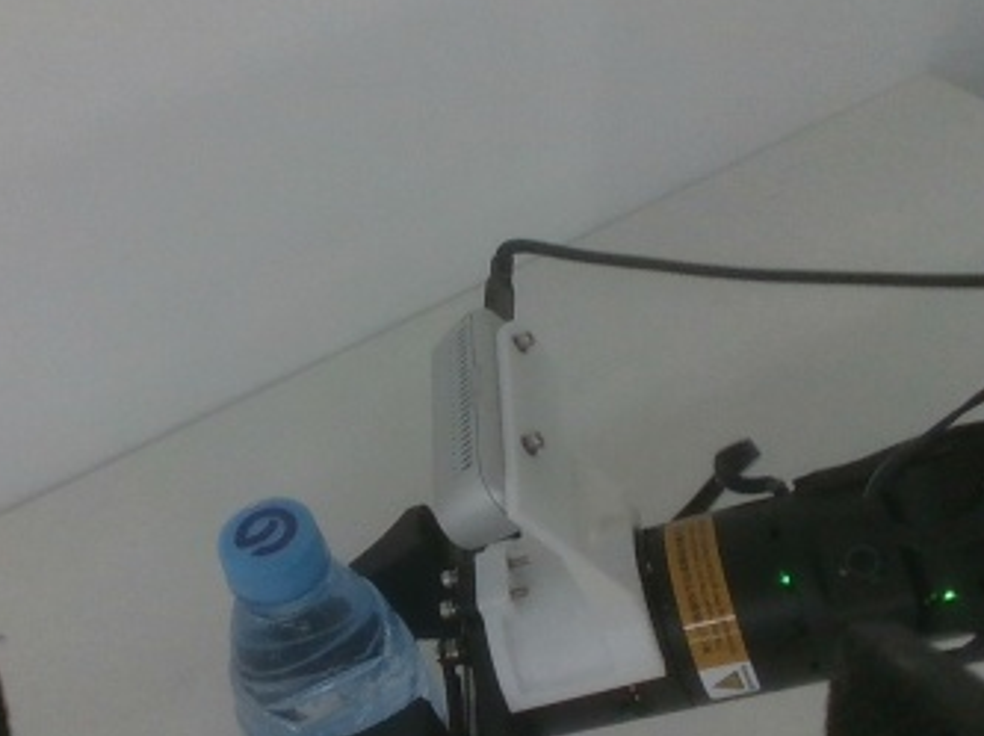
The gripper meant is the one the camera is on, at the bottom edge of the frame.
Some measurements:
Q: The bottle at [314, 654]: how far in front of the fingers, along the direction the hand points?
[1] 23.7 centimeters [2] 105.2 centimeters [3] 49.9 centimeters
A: 1
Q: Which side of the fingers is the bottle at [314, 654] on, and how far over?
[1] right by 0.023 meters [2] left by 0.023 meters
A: 2
